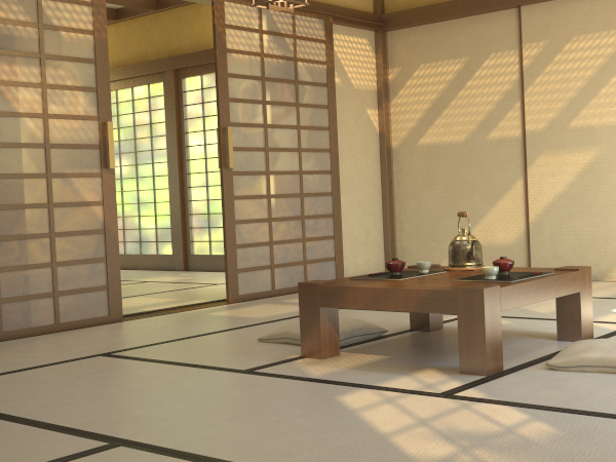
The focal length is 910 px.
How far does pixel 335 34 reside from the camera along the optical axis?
7.80 m

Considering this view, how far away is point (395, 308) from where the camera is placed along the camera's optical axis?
3.86 m

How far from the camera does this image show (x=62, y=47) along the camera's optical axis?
18.8 ft

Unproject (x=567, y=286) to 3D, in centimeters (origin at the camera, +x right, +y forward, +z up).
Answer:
(119, 411, -26)

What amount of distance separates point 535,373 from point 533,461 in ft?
3.92

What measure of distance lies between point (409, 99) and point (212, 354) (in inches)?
169

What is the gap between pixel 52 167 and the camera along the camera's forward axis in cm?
566

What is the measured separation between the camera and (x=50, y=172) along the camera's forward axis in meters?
5.64

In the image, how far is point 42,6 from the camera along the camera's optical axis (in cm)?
562

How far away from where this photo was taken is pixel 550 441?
260cm

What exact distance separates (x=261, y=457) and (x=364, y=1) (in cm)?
614

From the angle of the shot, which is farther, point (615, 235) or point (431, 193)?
point (431, 193)

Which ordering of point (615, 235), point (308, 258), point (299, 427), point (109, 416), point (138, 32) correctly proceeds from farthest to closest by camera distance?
point (138, 32), point (308, 258), point (615, 235), point (109, 416), point (299, 427)

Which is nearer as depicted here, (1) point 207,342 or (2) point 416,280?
(2) point 416,280

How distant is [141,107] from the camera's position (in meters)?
10.6

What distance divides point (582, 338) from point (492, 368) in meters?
0.83

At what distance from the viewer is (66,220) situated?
5724 mm

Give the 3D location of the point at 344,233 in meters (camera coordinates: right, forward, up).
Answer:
(0.32, 7.86, -0.02)

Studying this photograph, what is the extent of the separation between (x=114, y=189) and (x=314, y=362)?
2.44 m

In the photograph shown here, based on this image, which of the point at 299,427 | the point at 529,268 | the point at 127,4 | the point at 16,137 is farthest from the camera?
the point at 127,4

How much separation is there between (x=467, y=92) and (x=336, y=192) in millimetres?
1420

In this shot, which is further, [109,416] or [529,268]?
[529,268]

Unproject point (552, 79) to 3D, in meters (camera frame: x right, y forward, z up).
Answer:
(1.95, 7.14, 1.21)
